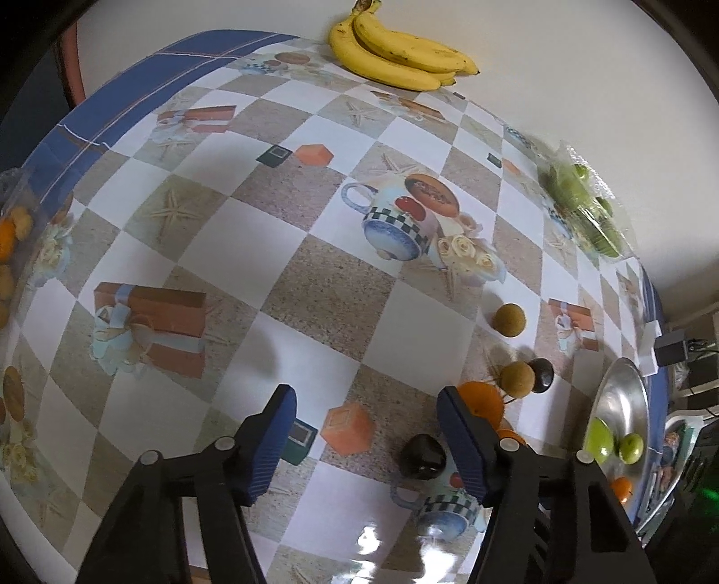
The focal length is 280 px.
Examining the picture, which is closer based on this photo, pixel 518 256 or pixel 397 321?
pixel 397 321

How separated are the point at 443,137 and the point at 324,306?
23.9 centimetres

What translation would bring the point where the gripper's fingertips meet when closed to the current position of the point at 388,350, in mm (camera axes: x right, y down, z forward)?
(15, -14, 37)

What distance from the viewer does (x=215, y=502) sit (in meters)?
0.05

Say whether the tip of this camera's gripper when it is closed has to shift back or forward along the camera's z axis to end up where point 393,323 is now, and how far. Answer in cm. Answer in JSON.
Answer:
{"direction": "forward", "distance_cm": 4.3}

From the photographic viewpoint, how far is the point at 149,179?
0.501ft

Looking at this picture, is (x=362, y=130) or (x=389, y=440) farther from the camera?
(x=362, y=130)

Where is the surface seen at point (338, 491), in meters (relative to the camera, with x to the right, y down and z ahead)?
(-0.015, 0.100, 0.134)

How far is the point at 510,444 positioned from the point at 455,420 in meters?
0.03

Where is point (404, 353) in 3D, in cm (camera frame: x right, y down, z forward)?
(2.5, 2.3, 17.0)

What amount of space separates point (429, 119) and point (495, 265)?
19.7 centimetres

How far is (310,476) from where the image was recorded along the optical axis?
13.3 centimetres

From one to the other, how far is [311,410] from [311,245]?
10.2 centimetres

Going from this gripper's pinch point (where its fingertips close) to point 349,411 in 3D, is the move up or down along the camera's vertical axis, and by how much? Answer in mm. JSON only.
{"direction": "down", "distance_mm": 20}

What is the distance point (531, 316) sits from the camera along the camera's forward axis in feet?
0.69

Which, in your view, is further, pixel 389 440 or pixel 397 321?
pixel 397 321

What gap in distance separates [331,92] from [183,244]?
0.23 metres

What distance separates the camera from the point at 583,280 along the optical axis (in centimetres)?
25.6

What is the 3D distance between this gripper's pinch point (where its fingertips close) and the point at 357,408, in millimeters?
29

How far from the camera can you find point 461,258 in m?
0.20

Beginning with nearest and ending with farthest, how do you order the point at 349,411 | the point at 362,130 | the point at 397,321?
the point at 349,411 → the point at 397,321 → the point at 362,130

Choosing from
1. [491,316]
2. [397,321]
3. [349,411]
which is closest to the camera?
[349,411]

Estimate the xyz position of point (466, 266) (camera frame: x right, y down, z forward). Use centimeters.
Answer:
(7.9, -3.9, 20.3)

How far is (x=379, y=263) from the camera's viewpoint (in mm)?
183

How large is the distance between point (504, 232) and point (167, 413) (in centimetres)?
30.0

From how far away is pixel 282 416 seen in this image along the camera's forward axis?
0.10 meters

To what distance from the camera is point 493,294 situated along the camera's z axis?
204mm
